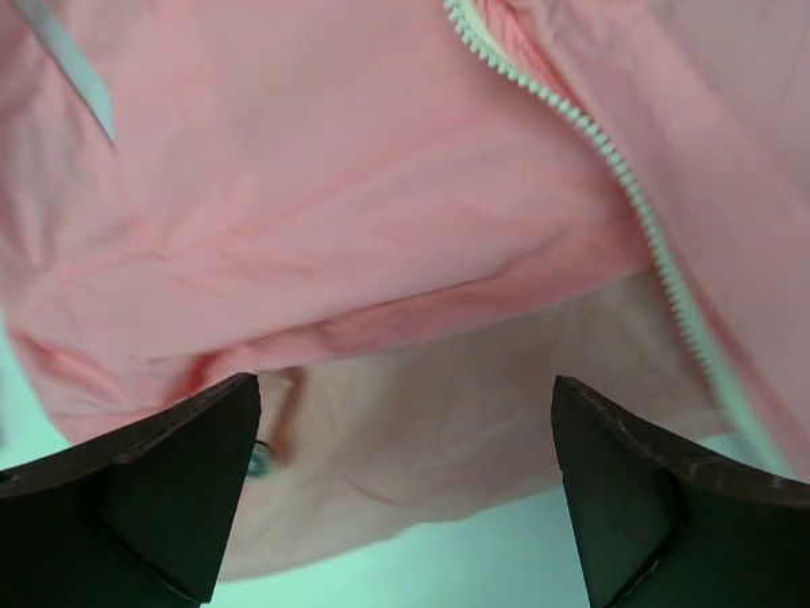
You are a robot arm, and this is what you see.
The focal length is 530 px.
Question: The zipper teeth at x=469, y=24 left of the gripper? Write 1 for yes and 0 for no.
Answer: 0

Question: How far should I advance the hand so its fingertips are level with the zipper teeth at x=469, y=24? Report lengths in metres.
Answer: about 0.09 m

